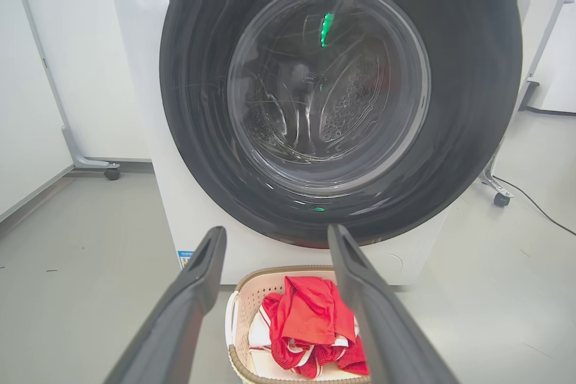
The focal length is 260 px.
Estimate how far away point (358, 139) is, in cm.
45.6
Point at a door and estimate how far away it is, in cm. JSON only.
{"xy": [199, 133], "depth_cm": 38.8}
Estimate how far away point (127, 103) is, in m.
0.84
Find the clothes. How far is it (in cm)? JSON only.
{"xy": [310, 315], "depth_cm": 42.1}
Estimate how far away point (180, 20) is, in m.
0.32
